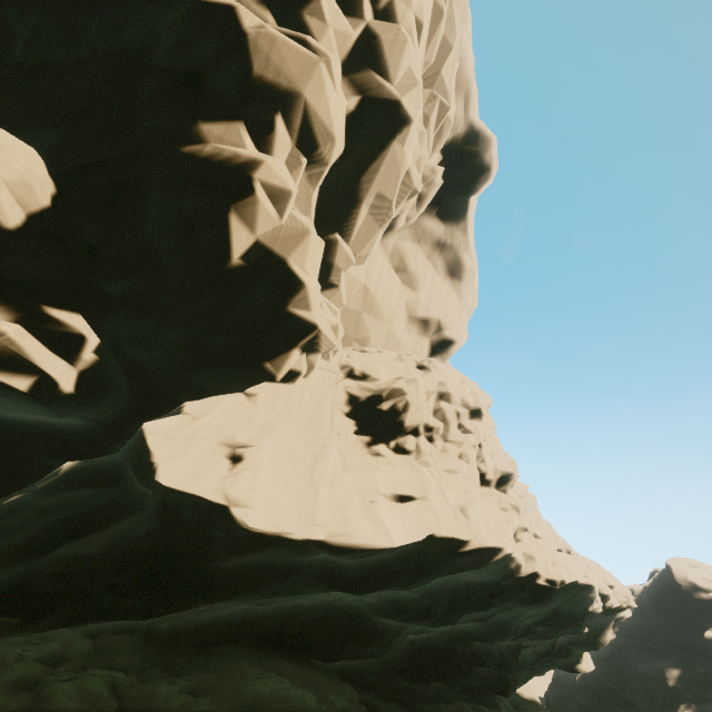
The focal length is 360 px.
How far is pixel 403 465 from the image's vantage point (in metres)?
10.8

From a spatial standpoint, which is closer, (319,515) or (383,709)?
(319,515)

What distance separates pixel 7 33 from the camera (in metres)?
9.58

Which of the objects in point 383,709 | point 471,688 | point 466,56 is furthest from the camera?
point 466,56

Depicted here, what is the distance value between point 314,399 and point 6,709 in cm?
995

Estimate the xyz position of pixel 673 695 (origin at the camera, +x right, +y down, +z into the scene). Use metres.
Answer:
(35.63, 38.13, 39.94)

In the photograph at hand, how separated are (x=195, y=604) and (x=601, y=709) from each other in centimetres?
6443

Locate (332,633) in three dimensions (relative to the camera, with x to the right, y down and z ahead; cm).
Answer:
(-91, 1057, 1355)

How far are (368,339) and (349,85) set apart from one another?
1207 centimetres

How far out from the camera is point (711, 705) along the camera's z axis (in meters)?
36.6

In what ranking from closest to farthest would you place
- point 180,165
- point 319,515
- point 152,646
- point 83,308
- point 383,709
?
1. point 319,515
2. point 83,308
3. point 180,165
4. point 152,646
5. point 383,709

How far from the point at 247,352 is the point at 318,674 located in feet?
38.1

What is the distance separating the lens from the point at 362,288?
64.8ft

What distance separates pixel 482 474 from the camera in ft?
40.8

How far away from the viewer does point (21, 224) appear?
7895 millimetres

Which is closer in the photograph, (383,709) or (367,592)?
(367,592)

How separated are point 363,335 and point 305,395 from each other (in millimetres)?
9206

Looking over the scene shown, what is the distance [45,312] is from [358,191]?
11.6 metres

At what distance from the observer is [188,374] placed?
11.1 meters

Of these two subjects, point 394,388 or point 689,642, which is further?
point 689,642

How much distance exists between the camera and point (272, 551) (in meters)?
5.96

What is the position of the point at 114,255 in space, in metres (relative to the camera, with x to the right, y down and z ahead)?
(-6.57, -2.73, 9.66)

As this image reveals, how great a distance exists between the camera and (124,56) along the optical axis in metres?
9.65
